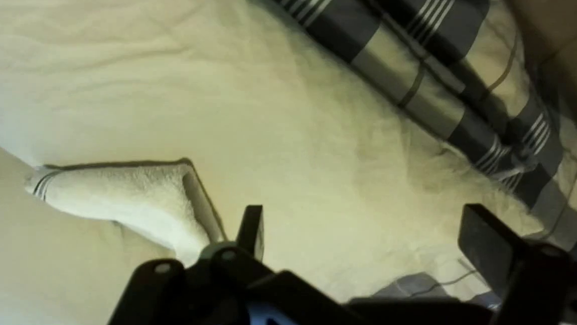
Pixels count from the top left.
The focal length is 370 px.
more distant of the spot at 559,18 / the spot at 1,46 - The spot at 559,18
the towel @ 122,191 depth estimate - 404mm
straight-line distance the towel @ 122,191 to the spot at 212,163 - 103mm
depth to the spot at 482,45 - 555mm
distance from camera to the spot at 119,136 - 394mm
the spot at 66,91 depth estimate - 364mm
